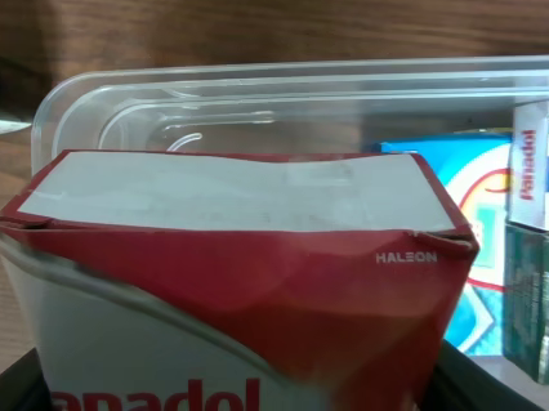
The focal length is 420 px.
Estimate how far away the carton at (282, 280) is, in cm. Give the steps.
Real size ≈ 6.5 cm
Opposite edges: (12, 280), (464, 280)
Size in the image = 464 - 12 = 452 px
Depth = focal length · real size / size in the image = 420 · 6.5 / 452 = 6.0 cm
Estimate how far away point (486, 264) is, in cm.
19.0
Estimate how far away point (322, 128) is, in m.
0.214
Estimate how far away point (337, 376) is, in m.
0.062
